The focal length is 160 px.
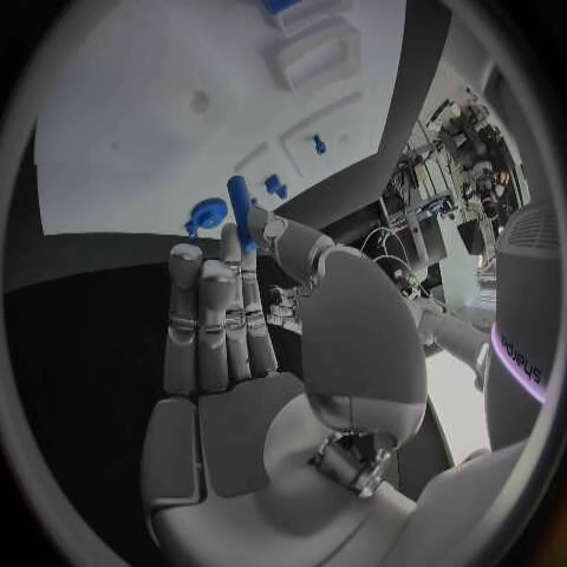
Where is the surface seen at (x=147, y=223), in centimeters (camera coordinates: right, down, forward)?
(-19.9, -7.1, 18.2)

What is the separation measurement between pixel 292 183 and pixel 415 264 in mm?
1332

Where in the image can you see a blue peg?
[241, 209]

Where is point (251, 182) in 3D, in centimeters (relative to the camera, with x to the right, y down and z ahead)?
(-4.4, -12.3, 22.3)

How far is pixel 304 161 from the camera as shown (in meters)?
0.22

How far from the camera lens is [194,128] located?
0.353 ft

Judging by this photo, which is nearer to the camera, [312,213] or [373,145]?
[373,145]

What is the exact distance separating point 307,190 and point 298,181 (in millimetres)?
68

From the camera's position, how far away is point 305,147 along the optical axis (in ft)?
0.61

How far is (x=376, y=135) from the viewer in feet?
0.63

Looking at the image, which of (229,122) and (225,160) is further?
(225,160)

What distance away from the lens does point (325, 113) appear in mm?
141

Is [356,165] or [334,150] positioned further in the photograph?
[356,165]

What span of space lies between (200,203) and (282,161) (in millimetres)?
135

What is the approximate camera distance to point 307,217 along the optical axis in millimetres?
504

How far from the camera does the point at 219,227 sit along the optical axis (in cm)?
30.9

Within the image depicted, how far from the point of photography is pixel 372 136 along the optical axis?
7.68 inches

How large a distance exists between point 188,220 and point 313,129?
0.728 ft
